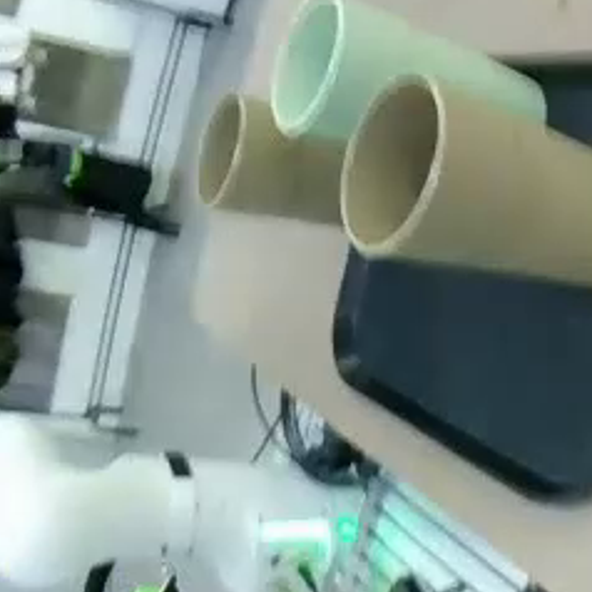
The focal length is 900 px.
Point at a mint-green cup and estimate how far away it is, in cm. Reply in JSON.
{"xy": [344, 50], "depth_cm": 47.0}
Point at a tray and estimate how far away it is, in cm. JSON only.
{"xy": [516, 371], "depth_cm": 55.9}
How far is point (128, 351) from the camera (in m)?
4.299
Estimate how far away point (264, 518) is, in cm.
95.3
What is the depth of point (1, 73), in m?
0.837
